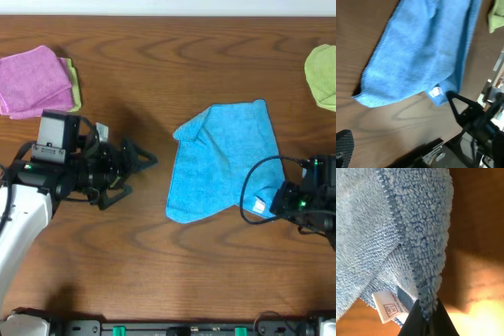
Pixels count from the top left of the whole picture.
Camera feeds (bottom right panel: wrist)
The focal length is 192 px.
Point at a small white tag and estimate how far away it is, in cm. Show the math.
Pixel: (386, 307)
Endpoints: (378, 311), (400, 303)
Apparent size = √((400 − 378)² + (311 − 303)²) = 23 px
True size ≈ 1.6 cm
Depth = focal length × true size ÷ apparent size = 192 × 1.6 ÷ 23 = 13.4 cm
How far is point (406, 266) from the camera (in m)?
0.12
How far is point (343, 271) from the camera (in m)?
0.15
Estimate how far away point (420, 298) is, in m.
0.09
